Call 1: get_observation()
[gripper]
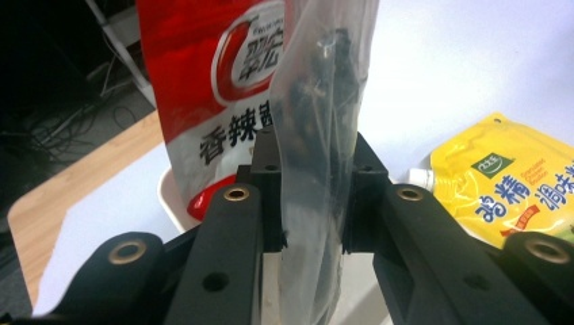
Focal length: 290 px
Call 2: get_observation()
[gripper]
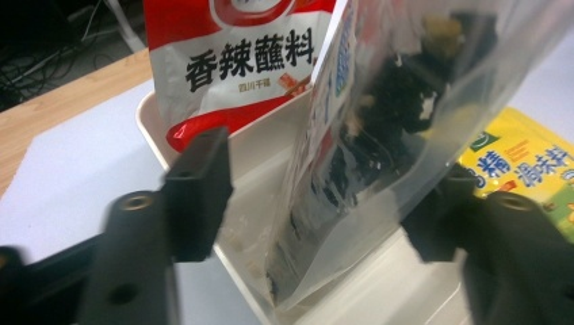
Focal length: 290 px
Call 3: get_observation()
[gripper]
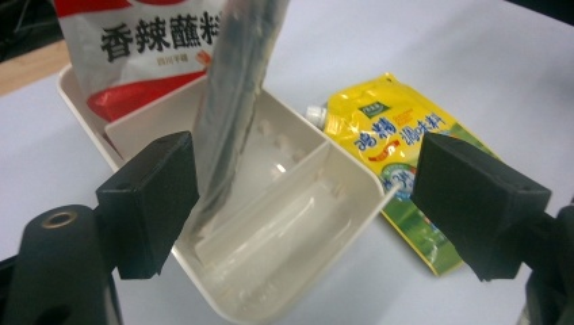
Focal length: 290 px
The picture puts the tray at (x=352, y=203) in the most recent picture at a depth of 10 inches.
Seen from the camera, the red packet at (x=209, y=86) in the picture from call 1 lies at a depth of 6 inches.
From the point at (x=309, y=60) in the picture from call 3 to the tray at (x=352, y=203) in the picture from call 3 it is 8 inches.
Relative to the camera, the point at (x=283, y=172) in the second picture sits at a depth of 10 inches.
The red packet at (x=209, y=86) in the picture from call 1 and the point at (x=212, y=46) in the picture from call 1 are 1 inch apart.
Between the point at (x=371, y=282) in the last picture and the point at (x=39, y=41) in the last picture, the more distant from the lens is the point at (x=39, y=41) in the last picture.
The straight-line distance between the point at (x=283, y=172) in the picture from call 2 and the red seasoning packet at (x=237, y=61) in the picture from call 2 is 4 inches.
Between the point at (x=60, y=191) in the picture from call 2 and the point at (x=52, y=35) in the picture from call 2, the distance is 62 inches.
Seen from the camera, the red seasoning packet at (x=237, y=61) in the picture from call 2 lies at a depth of 8 inches.
